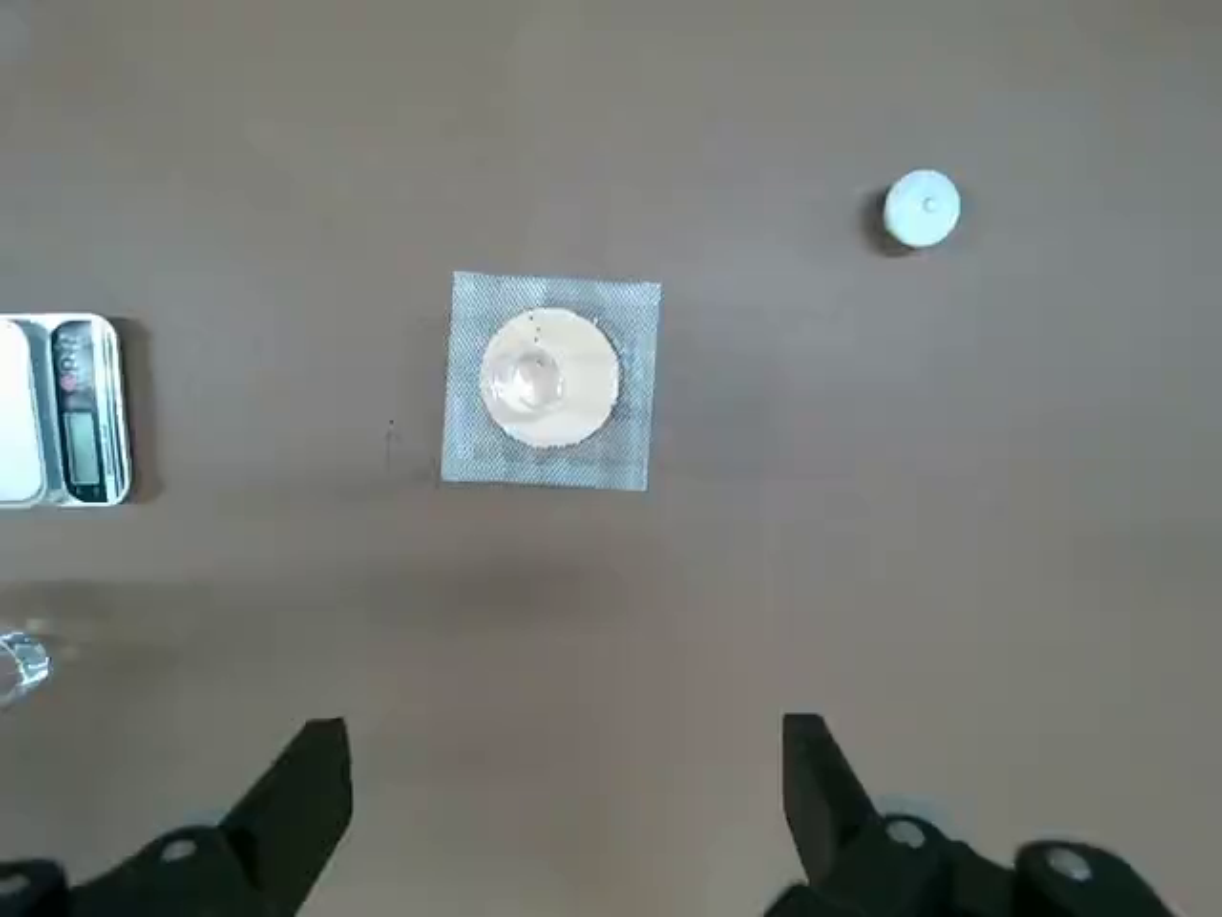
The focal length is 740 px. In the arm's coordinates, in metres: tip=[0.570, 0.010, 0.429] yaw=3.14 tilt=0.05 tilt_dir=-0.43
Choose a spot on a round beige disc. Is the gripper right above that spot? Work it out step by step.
Round beige disc: at (548, 373)
Spot straight below the gripper: (628, 479)
Gap right in the image ≈ -0.042 m
Gap up in the image ≈ 0.079 m
Image right, in the arm's axes = (cos(yaw), sin(yaw)) = (cos(3.14), sin(3.14)) = (-1.000, 0.002)
Image up, in the arm's axes = (-sin(yaw), cos(yaw)) = (-0.002, -1.000)
Move = gap right × image right + gap up × image up = -0.042 × (-1.000, 0.002) + 0.079 × (-0.002, -1.000) = (0.042, -0.079) m
Goal = tip + move = (0.570, 0.010) + (0.042, -0.079) = (0.612, -0.069) m
Distance to move = √(0.042² + (-0.079)²) = 0.089 m
Lined up (within 0.02 m)? 0.089 ≥ 0.02, so no
